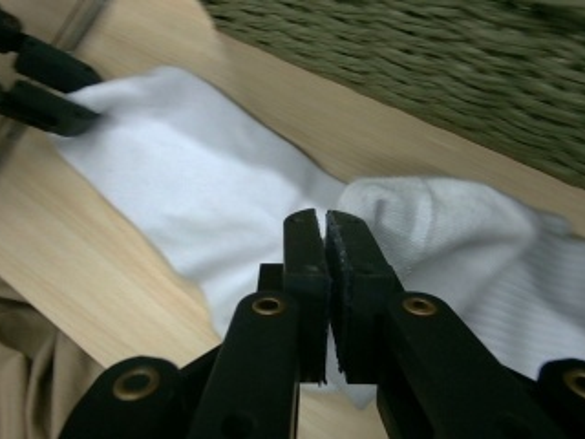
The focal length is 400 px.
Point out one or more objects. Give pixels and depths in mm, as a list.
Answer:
- sock [202,183]: 196 mm

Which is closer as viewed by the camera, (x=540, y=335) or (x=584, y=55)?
(x=584, y=55)

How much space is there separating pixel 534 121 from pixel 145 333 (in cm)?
18.8

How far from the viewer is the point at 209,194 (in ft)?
0.636

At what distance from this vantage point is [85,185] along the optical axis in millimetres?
216

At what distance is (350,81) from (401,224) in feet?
0.257

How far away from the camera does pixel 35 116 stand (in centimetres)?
18.8

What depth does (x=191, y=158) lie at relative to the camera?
0.656 feet

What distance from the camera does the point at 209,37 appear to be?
22.0 centimetres

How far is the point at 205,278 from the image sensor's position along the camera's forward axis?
0.603ft

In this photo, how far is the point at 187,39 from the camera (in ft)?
0.732

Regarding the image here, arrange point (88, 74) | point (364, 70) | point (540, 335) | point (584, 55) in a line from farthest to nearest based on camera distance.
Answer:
point (88, 74)
point (364, 70)
point (540, 335)
point (584, 55)

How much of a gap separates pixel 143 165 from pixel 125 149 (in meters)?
0.015

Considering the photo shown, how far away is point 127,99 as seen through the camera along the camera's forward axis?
210 millimetres

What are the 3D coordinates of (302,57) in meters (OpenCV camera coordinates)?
(0.005, -0.078, 0.191)

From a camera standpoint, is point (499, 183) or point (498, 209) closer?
point (498, 209)

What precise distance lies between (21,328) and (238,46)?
0.229 m

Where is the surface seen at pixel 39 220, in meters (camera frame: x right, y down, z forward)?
(-0.140, 0.001, 0.216)
